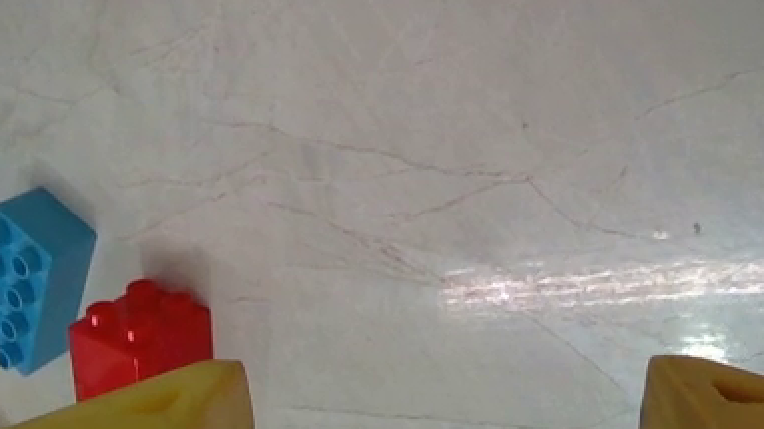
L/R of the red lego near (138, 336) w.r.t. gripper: left
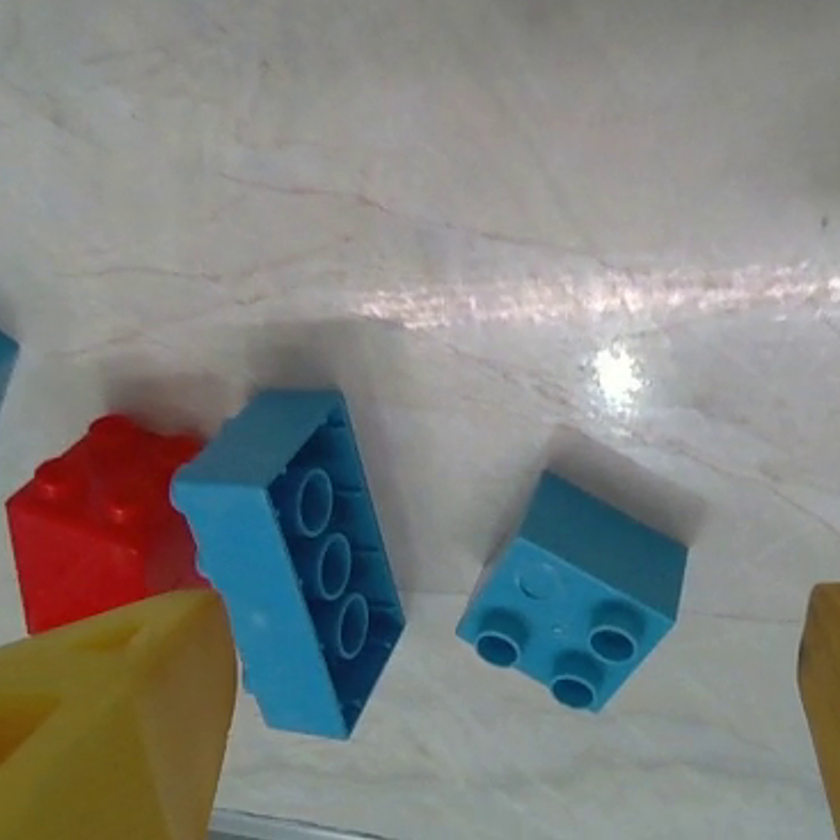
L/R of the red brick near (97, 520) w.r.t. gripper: left
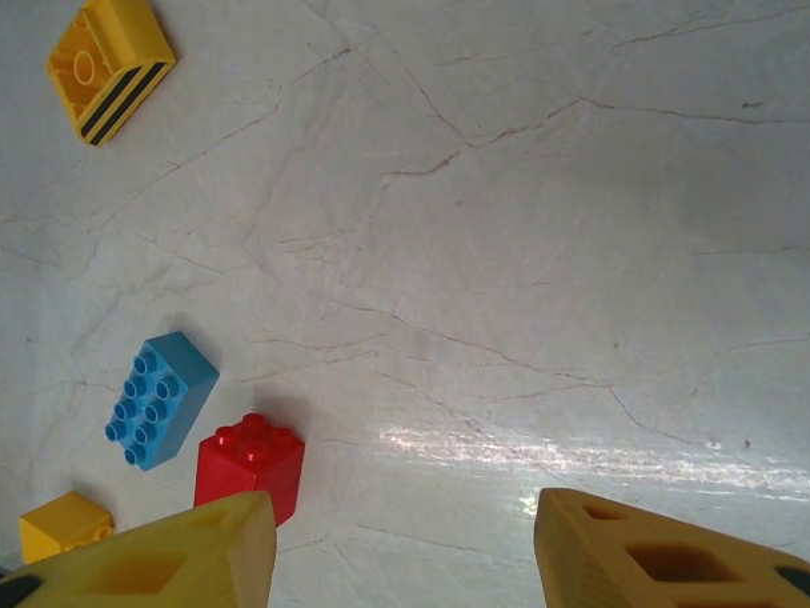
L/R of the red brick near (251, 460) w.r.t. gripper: left
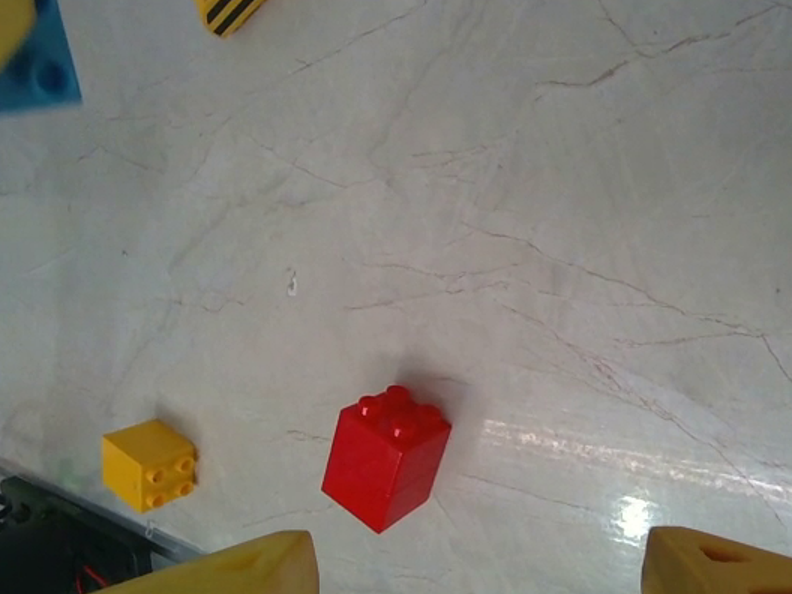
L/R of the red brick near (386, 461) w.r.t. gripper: left
